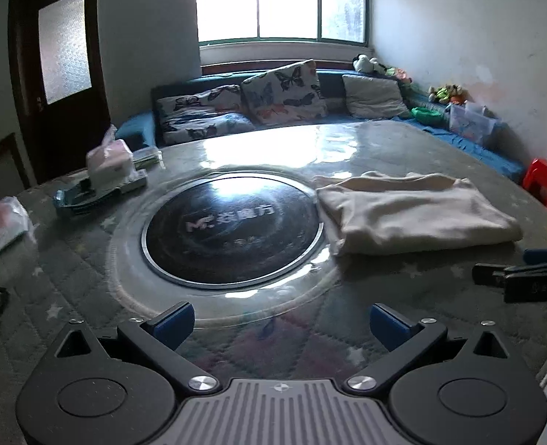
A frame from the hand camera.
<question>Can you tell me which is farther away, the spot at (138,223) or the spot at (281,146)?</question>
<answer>spot at (281,146)</answer>
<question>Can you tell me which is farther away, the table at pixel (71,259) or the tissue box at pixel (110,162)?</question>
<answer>tissue box</answer>
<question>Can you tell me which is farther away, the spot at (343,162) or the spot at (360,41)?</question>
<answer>spot at (360,41)</answer>
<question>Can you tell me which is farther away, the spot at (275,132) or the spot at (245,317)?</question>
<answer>spot at (275,132)</answer>
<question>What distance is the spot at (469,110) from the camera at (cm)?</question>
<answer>158.5</answer>
